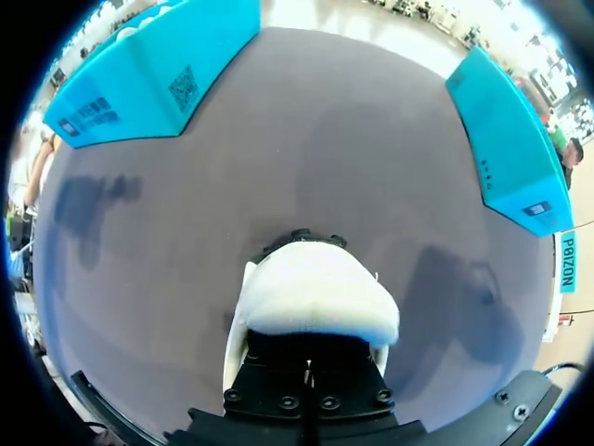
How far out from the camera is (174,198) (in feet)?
0.505

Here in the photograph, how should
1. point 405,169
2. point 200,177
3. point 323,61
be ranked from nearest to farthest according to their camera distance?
point 200,177 → point 405,169 → point 323,61

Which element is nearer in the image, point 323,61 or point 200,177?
point 200,177

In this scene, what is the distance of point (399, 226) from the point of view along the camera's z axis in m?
0.175

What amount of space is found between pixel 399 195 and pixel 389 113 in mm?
117

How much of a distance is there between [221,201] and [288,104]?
13.1cm

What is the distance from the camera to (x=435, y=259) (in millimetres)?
175

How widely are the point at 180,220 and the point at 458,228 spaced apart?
0.301 meters

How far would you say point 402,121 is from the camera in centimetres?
20.6

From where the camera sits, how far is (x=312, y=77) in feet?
0.667

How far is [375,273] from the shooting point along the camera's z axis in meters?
0.164

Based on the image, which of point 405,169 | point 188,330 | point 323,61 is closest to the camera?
point 188,330

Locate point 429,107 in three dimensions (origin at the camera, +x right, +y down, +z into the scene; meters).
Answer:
(0.191, -0.195, 0.226)

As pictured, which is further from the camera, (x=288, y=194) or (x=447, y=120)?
(x=447, y=120)

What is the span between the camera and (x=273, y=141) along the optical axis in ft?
0.579

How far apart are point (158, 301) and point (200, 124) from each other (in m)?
0.189

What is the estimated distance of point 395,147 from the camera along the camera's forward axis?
0.194 metres

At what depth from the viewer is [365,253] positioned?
16.6 cm

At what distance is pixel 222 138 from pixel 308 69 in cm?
16.2

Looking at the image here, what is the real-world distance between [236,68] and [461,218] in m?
0.366

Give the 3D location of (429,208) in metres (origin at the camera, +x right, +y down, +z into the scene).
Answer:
(0.130, -0.022, 0.185)

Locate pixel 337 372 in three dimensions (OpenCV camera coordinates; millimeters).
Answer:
(10, 54, 59)

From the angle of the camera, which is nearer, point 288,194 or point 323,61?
point 288,194
